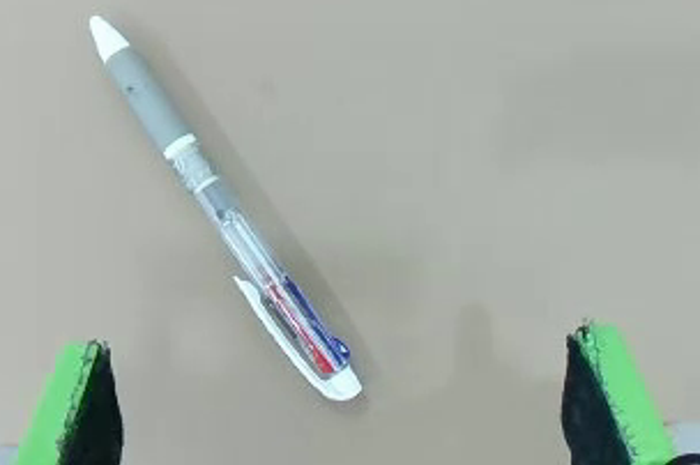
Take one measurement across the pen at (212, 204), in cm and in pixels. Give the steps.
Actual size ≈ 13.5 cm
Endpoints: (92, 34), (348, 397)
Size in pixels = √((348 − 92)² + (397 − 34)²) = 444 px
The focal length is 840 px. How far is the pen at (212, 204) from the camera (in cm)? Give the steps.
Distance from the camera = focal length × actual size / size in pixels = 840 × 13.5 / 444 = 25.5 cm
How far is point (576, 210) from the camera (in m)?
0.236
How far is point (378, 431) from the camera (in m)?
0.237
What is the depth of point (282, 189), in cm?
24.9
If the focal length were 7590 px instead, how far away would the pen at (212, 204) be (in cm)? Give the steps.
Distance from the camera = focal length × actual size / size in pixels = 7590 × 13.5 / 444 = 230.8 cm
